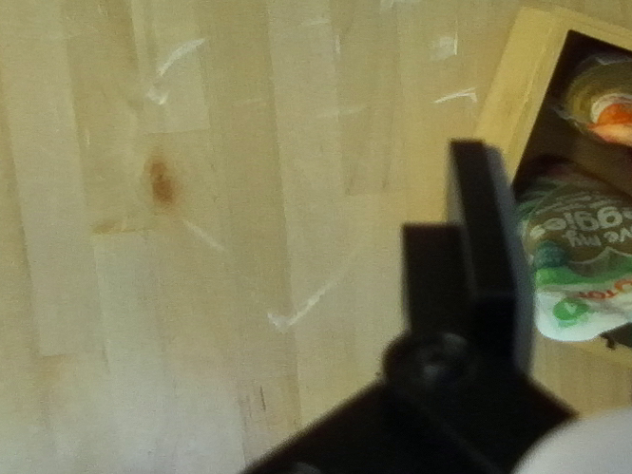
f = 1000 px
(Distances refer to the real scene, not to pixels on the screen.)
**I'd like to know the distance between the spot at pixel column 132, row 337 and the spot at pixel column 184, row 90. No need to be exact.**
116 millimetres

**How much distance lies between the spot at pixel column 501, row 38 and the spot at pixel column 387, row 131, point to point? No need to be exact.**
65 millimetres

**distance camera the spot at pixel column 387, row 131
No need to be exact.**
442 millimetres

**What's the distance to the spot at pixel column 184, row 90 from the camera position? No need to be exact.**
430 millimetres

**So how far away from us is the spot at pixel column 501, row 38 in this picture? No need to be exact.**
433 millimetres

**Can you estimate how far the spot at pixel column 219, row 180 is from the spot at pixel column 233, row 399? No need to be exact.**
105 millimetres

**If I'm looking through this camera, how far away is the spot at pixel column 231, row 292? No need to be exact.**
458 millimetres

